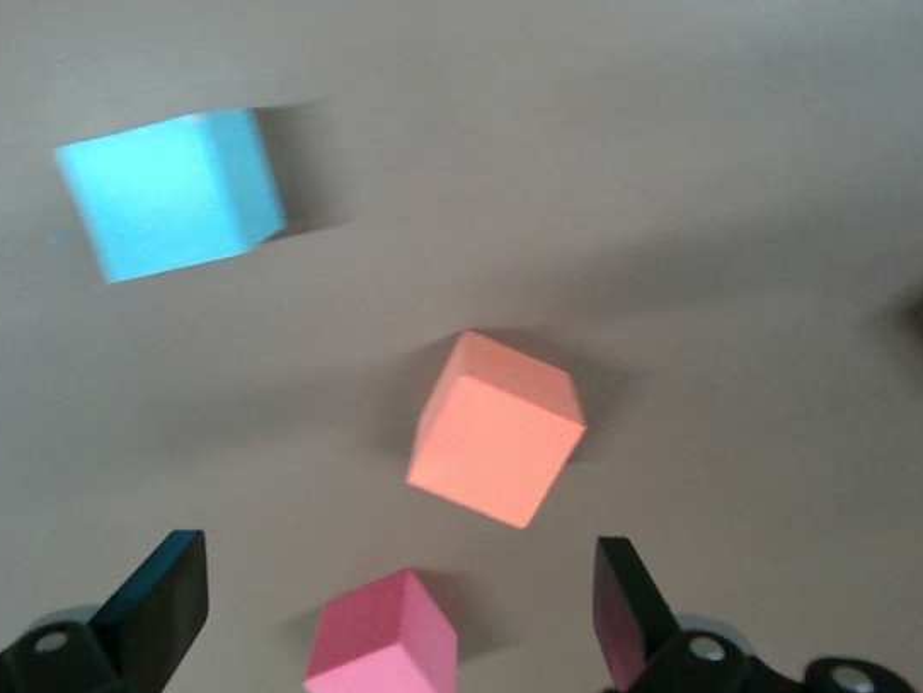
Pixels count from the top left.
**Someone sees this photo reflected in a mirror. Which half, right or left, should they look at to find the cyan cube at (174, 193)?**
right

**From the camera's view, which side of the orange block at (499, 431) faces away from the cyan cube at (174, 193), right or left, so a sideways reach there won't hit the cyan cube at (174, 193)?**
right

